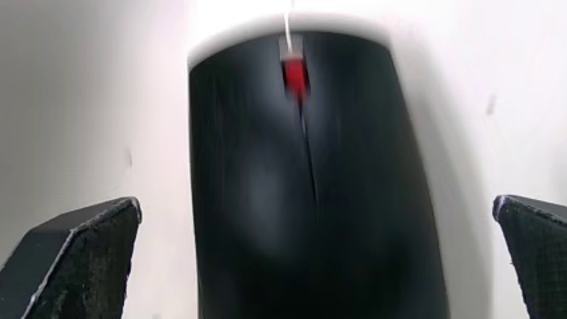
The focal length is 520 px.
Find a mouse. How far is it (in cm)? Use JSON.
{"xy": [323, 300], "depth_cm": 10.9}
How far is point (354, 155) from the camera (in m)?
0.125
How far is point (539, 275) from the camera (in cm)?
8.7
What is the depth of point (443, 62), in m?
0.171
